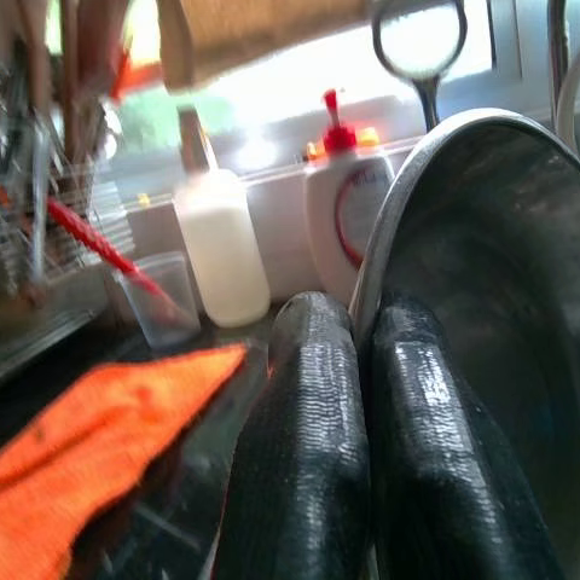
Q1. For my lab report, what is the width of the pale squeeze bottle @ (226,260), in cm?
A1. 6.6 cm

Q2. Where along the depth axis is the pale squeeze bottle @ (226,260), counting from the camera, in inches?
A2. 18.0 in

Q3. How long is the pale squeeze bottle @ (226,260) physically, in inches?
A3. 8.0 in

